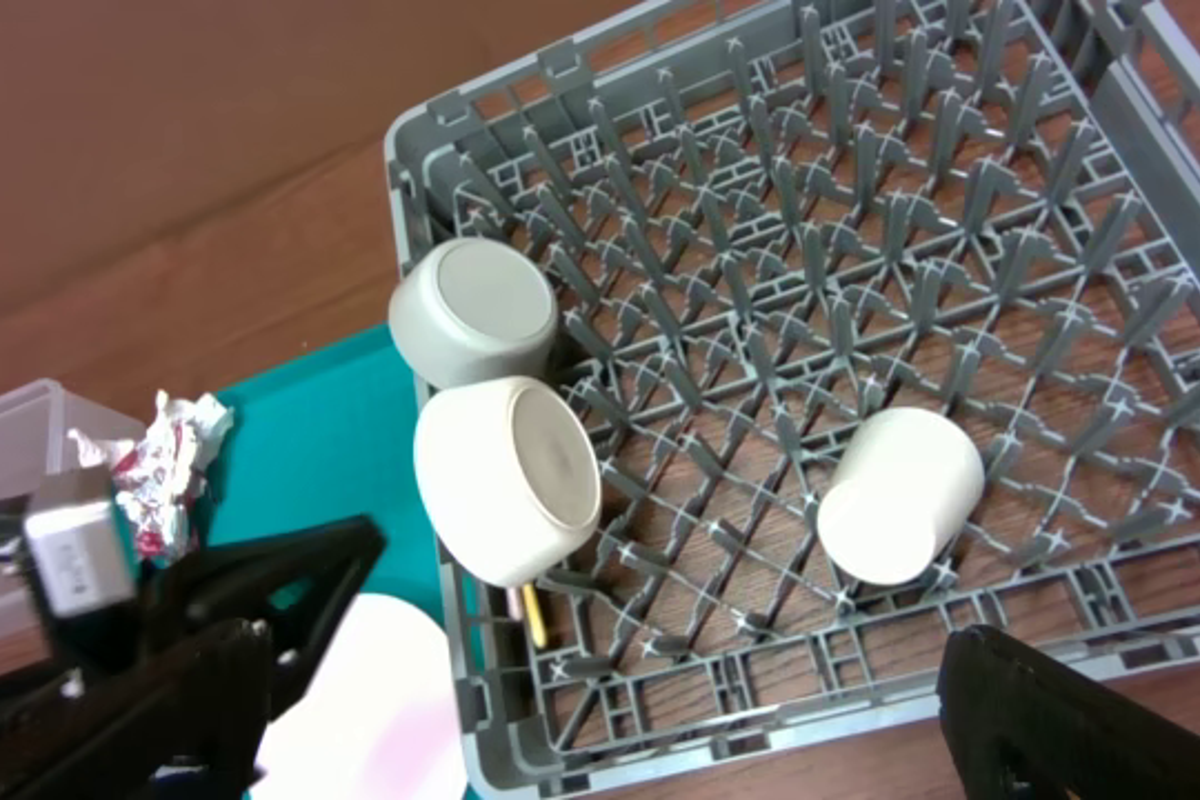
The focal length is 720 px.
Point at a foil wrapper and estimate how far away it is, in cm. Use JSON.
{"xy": [156, 465], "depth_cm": 59.0}
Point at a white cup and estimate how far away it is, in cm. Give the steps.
Position in the image: (907, 481)
Opposite edges: (839, 466), (958, 526)
Apparent size = √((958 - 839)² + (526 - 466)²) = 133 px
Actual size ≈ 6.3 cm
Depth = focal length · actual size / apparent size = 720 · 6.3 / 133 = 34.1 cm
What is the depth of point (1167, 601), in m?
0.39
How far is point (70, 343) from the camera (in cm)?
77.1
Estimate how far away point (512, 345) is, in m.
0.47
